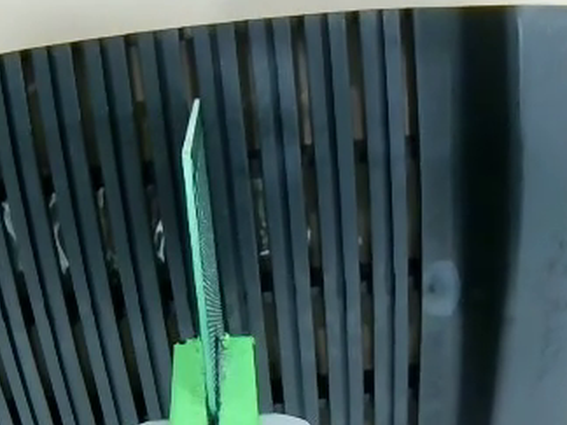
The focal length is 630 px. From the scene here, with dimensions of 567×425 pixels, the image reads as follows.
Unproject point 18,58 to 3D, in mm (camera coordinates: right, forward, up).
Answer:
(-78, 172, 46)

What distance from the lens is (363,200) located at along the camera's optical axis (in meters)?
0.191

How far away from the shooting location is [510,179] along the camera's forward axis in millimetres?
169

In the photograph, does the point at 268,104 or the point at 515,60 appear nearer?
the point at 515,60

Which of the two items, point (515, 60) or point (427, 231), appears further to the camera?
point (427, 231)

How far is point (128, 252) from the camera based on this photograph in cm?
19.1

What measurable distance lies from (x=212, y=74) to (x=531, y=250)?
104 mm

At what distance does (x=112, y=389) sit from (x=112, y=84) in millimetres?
102

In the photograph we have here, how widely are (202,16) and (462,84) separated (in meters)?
0.083

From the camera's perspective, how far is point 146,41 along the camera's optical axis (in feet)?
0.568

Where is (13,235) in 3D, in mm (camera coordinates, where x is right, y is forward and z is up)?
(-86, 190, -7)

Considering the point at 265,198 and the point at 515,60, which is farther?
the point at 265,198

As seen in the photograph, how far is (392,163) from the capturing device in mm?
184

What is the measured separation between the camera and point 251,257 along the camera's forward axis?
0.193 metres

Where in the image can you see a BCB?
[198,231]

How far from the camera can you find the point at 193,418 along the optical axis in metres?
0.119

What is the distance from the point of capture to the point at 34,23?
0.188m

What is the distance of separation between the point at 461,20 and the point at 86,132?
0.115 m
